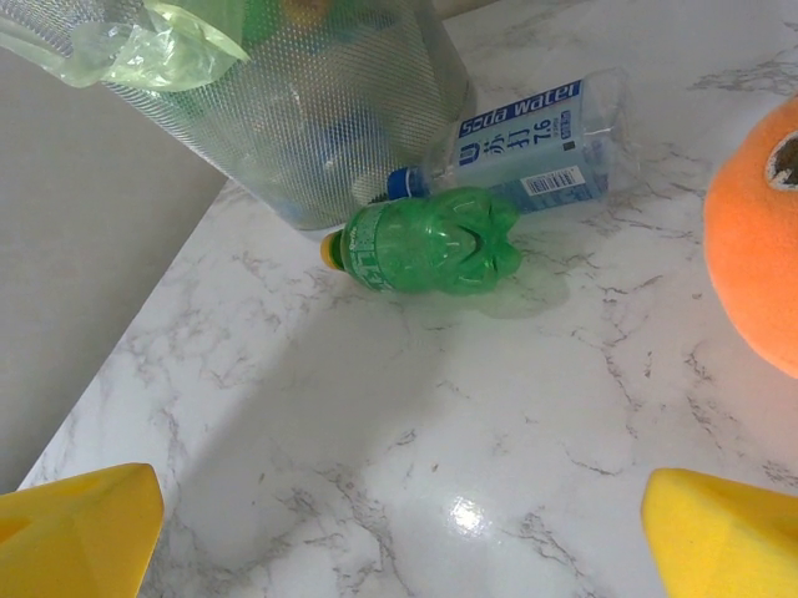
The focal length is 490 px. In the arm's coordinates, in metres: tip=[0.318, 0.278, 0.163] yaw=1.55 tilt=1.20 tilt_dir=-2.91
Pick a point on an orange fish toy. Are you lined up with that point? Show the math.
Orange fish toy: pixel (761, 237)
Spot straight below the gripper: below the image
Error right in the image ≈ 0.087 m
Error up in the image ≈ 0.078 m
Image right, in the arm's axes = (cos(yaw), sin(yaw)) = (cos(1.55), sin(1.55)) = (0.021, 1.000)
Image up, in the arm's axes = (-sin(yaw), cos(yaw)) = (-1.000, 0.021)
Move = error right × image right + error up × image up = 0.087 × (0.021, 1.000) + 0.078 × (-1.000, 0.021) = (-0.076, 0.089) m
Goal = tip + move = (0.318, 0.278) + (-0.076, 0.089) = (0.242, 0.367) m
Length of the move = √((-0.076)² + 0.089²) = 0.117 m
Lined up (within 0.02 m)? 0.117 ≥ 0.02, so no
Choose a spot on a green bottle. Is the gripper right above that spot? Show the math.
Green bottle: pixel (430, 239)
Spot straight below the gripper: below the image
Error right in the image ≈ -0.036 m
Error up in the image ≈ 0.167 m
Image right, in the arm's axes = (cos(yaw), sin(yaw)) = (cos(1.55), sin(1.55)) = (0.021, 1.000)
Image up, in the arm's axes = (-sin(yaw), cos(yaw)) = (-1.000, 0.021)
Move = error right × image right + error up × image up = -0.036 × (0.021, 1.000) + 0.167 × (-1.000, 0.021) = (-0.168, -0.032) m
Goal = tip + move = (0.318, 0.278) + (-0.168, -0.032) = (0.150, 0.246) m
Length of the move = √((-0.168)² + (-0.032)²) = 0.171 m
Lined up (within 0.02 m)? 0.171 ≥ 0.02, so no
